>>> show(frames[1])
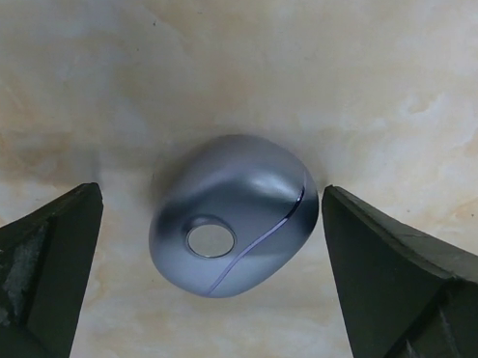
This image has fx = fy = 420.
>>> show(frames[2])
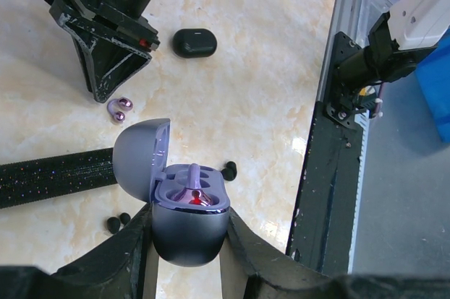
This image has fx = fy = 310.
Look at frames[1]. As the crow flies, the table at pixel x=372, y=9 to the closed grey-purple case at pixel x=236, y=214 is 2.9 inches.
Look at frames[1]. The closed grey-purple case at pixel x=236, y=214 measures 1.8 inches across.
